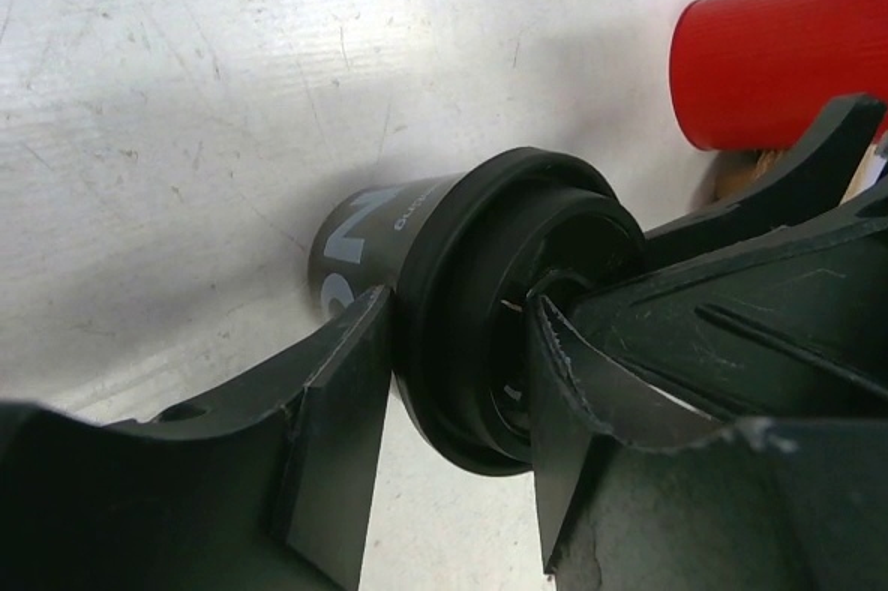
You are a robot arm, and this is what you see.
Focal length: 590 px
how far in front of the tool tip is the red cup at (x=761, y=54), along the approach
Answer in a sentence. Moving straight along its axis, the tool tip reaches the level of the red cup at (x=761, y=54) after 0.222 metres.
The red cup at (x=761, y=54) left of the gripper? No.
